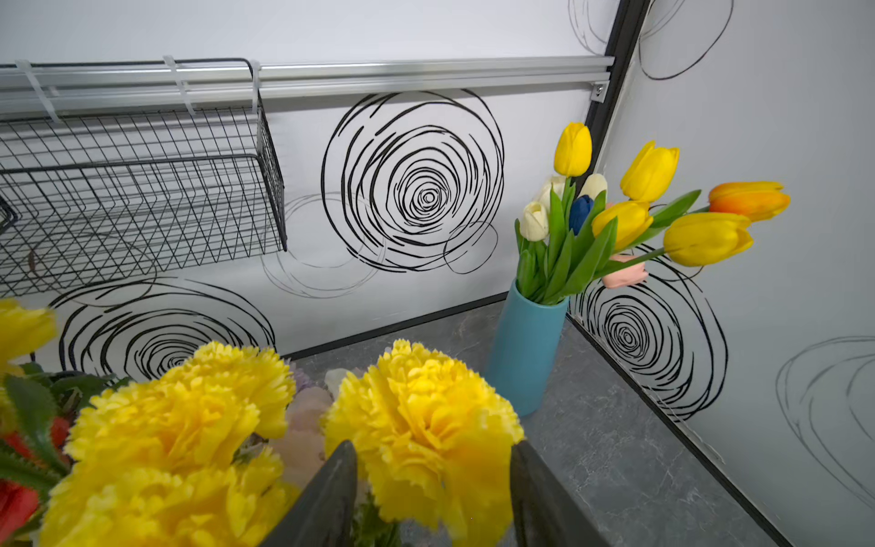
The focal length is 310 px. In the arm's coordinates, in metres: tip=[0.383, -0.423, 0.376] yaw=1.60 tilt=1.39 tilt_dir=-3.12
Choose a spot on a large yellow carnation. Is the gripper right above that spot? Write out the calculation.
Large yellow carnation: at (214, 506)
Spot straight below the gripper: (433, 467)
Gap right in the picture ≈ -0.064 m
Gap up in the picture ≈ -0.012 m
Picture right, in the arm's axes = (cos(yaw), sin(yaw)) = (cos(1.60), sin(1.60)) = (-0.029, 1.000)
Picture up, in the arm's axes = (-sin(yaw), cos(yaw)) = (-1.000, -0.029)
Move = gap right × picture right + gap up × picture up = -0.064 × (-0.029, 1.000) + (-0.012) × (-1.000, -0.029) = (0.014, -0.064) m
New position = tip + move = (0.383, -0.423) + (0.014, -0.064) = (0.397, -0.487) m
Length of the move = √(0.014² + (-0.064)²) = 0.066 m
Lined up (within 0.02 m)? 0.066 ≥ 0.02, so no
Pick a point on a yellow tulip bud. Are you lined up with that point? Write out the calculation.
Yellow tulip bud: at (645, 181)
Spot straight below the gripper: (433, 467)
Gap right in the picture ≈ 0.174 m
Gap up in the picture ≈ 0.199 m
Picture right, in the arm's axes = (cos(yaw), sin(yaw)) = (cos(1.60), sin(1.60)) = (-0.029, 1.000)
Picture up, in the arm's axes = (-sin(yaw), cos(yaw)) = (-1.000, -0.029)
Move = gap right × picture right + gap up × picture up = 0.174 × (-0.029, 1.000) + 0.199 × (-1.000, -0.029) = (-0.204, 0.168) m
New position = tip + move = (0.383, -0.423) + (-0.204, 0.168) = (0.179, -0.255) m
Length of the move = √((-0.204)² + 0.168²) = 0.264 m
Lined up (within 0.02 m)? 0.264 ≥ 0.02, so no
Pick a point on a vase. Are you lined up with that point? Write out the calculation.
Vase: at (530, 323)
Spot straight below the gripper: (433, 467)
Gap right in the picture ≈ 0.128 m
Gap up in the picture ≈ 0.223 m
Picture right, in the arm's axes = (cos(yaw), sin(yaw)) = (cos(1.60), sin(1.60)) = (-0.029, 1.000)
Picture up, in the arm's axes = (-sin(yaw), cos(yaw)) = (-1.000, -0.029)
Move = gap right × picture right + gap up × picture up = 0.128 × (-0.029, 1.000) + 0.223 × (-1.000, -0.029) = (-0.227, 0.122) m
New position = tip + move = (0.383, -0.423) + (-0.227, 0.122) = (0.156, -0.301) m
Length of the move = √((-0.227)² + 0.122²) = 0.258 m
Lined up (within 0.02 m)? 0.258 ≥ 0.02, so no
